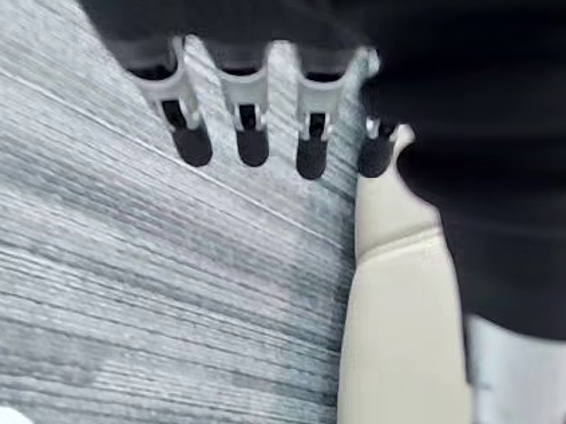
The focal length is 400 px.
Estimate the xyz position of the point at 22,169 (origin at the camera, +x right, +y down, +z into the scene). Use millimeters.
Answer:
(-180, -28, 292)

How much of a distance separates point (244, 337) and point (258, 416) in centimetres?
6.8

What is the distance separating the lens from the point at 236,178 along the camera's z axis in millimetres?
398

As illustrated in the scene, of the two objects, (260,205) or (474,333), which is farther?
(260,205)

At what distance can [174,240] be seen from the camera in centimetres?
34.0

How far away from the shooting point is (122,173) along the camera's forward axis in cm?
33.4

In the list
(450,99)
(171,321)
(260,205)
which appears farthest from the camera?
(260,205)

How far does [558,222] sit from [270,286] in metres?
0.34

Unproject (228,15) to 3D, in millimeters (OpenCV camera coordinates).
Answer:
(-9, -31, 69)

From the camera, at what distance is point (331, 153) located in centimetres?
49.6

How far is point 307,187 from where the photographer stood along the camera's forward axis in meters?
0.45

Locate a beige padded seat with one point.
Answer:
(399, 361)

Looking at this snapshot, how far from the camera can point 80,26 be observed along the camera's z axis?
0.36 metres

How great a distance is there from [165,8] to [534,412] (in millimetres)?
91

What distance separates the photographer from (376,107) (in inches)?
2.43

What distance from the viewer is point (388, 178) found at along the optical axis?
1.277 feet

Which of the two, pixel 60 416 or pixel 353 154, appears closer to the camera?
pixel 60 416

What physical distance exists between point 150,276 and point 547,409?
296 millimetres
